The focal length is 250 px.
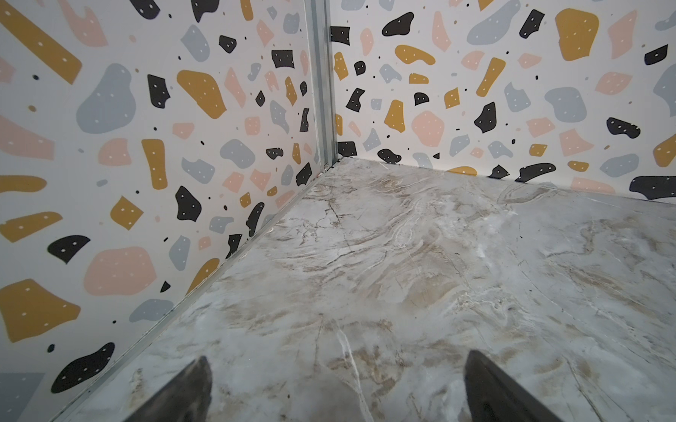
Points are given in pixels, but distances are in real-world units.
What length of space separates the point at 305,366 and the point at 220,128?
288mm

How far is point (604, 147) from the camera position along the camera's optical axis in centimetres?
38.3

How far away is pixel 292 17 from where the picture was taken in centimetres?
42.3

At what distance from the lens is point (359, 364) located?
0.199 meters

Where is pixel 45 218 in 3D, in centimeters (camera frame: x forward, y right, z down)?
(20.5, -23.8, 0.6)

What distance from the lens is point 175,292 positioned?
1.023 feet

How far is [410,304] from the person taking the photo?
242 millimetres

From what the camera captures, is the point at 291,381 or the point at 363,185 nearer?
the point at 291,381

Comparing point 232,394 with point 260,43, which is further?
point 260,43

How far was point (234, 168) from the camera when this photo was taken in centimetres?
36.6

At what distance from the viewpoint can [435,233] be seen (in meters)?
0.324

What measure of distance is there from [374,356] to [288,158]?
0.354 meters

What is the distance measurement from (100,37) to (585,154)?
1.988ft

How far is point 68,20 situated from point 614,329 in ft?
1.647

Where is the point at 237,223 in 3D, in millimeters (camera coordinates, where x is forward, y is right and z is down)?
(386, -154, 20)

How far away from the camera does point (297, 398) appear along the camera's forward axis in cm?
18.2

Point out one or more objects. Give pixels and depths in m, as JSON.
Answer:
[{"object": "patterned walls", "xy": [135, 144], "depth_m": 0.256}]

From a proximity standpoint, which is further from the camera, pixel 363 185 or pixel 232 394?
pixel 363 185
